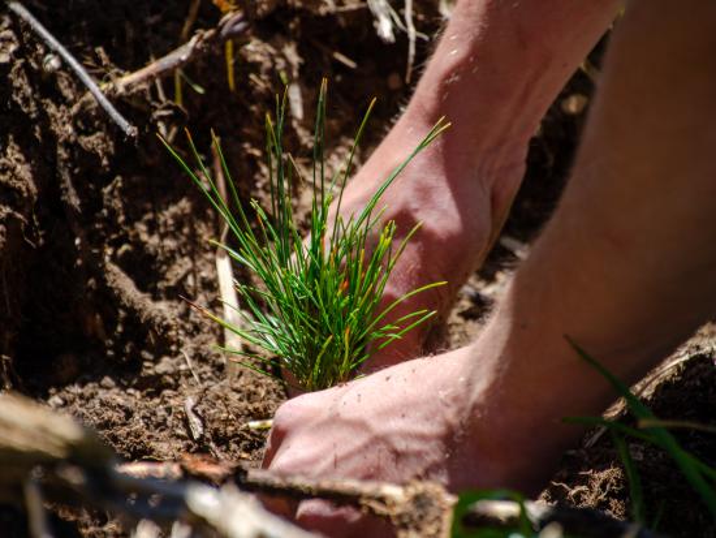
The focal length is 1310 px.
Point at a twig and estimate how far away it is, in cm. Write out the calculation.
Pixel: (366, 495)
Edge pixels: (236, 477), (449, 513)
Span in pixels = sqrt((449 - 236)^2 + (513 - 477)^2) = 216 px
True span: about 8.3 cm
Depth = focal length * true span / span in pixels = 1310 * 8.3 / 216 = 50.3 cm
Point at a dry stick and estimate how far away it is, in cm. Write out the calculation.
Pixel: (185, 52)
Edge pixels: (116, 90), (245, 20)
Span in pixels = sqrt((245 - 116)^2 + (90 - 20)^2) = 147 px
True span: about 8.6 cm
Depth = focal length * true span / span in pixels = 1310 * 8.6 / 147 = 76.6 cm
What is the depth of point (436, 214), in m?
0.693
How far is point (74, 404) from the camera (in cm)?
71.5
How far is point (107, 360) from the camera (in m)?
0.747
